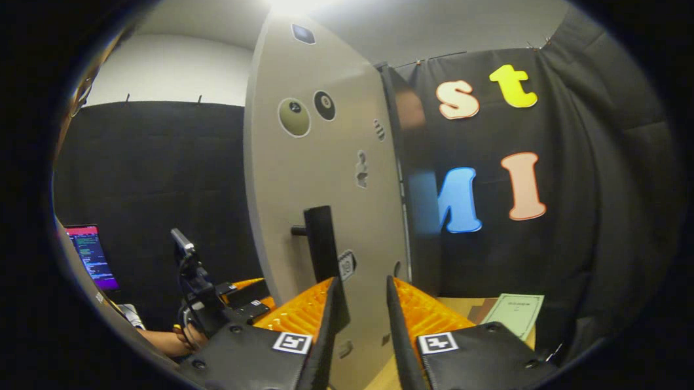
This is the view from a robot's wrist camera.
nearest pick (the surface at (296, 161), the surface at (541, 201)): the surface at (296, 161)
3D distance between the surface at (369, 126) and the surface at (461, 192): 63.6 centimetres
the surface at (287, 135) camera range: 18.0 centimetres
depth order the surface at (461, 192) vs the surface at (369, 126) - farther: the surface at (461, 192)
depth of the surface at (384, 192): 35.2 centimetres
the surface at (435, 220) camera range: 62.8 centimetres
d(the surface at (287, 135), the surface at (296, 161)): 2.9 centimetres
